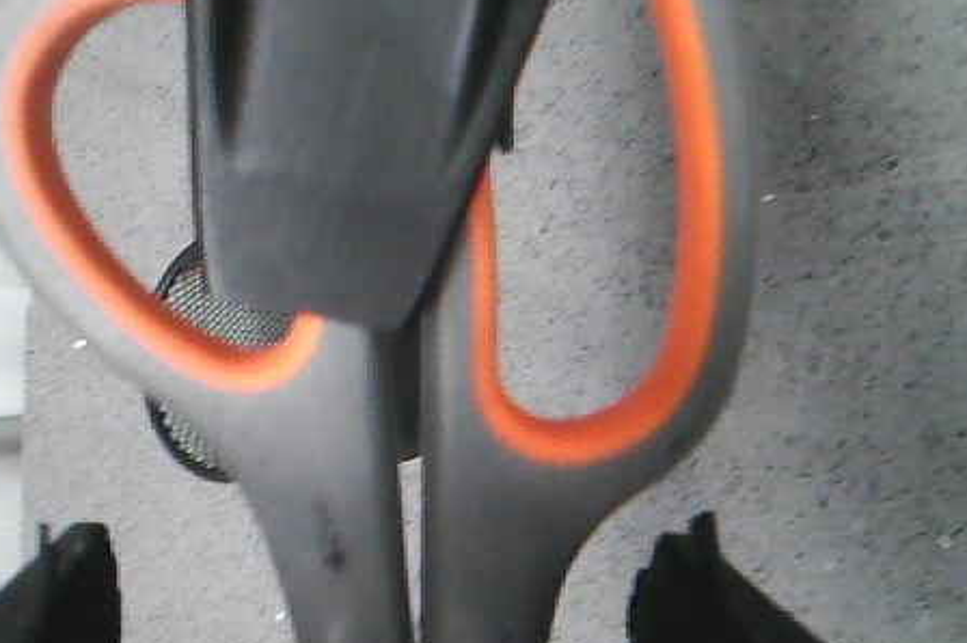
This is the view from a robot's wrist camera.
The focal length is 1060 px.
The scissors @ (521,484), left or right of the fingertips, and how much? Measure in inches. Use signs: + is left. -0.5
